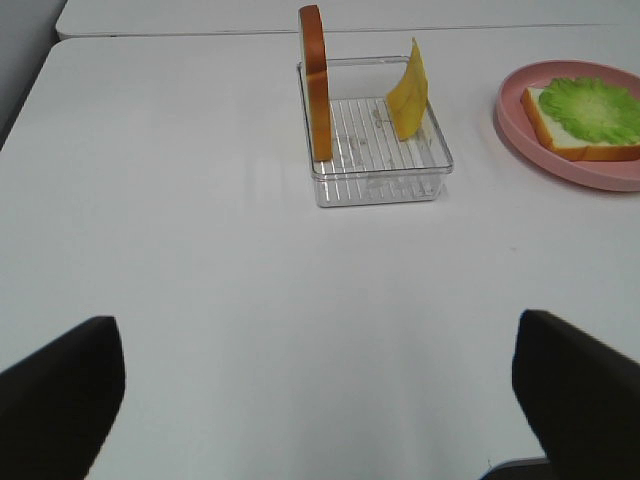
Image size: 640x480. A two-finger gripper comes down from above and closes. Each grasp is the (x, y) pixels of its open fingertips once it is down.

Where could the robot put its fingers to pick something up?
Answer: [[415, 155], [457, 170]]

